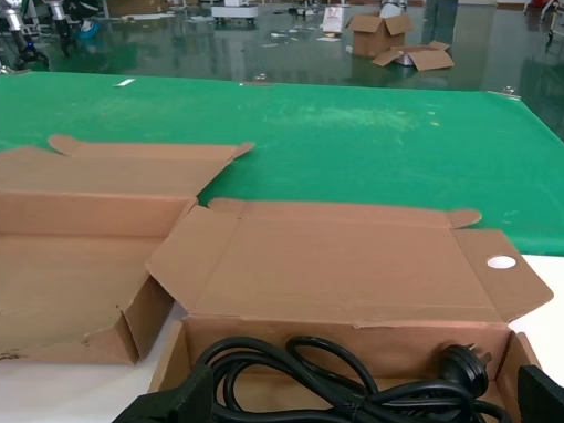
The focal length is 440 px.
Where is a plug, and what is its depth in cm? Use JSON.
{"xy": [463, 362], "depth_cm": 28.1}
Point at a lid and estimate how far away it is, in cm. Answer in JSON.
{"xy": [331, 262], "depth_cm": 38.7}
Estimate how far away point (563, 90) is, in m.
3.030
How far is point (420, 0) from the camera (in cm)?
563.3
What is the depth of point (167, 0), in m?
5.564
